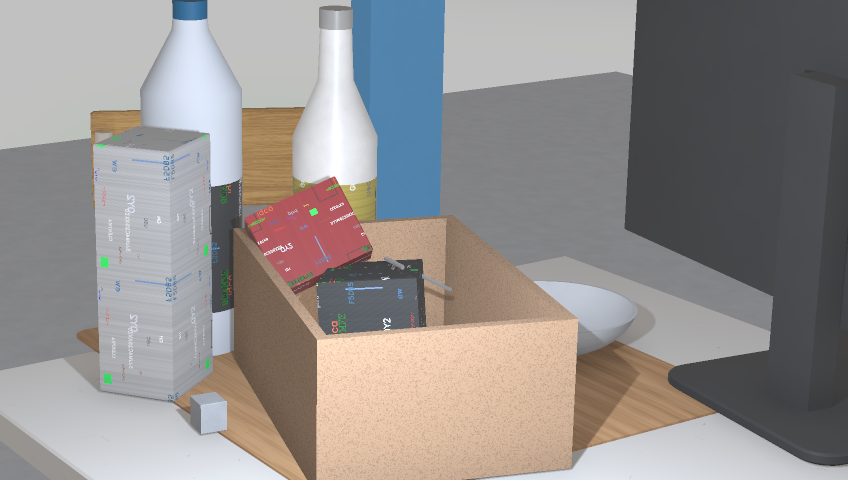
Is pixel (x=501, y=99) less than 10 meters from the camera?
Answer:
Yes.
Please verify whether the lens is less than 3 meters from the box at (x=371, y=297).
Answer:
Yes.
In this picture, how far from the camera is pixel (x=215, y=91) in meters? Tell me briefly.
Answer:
Somewhere near 1.53 meters.
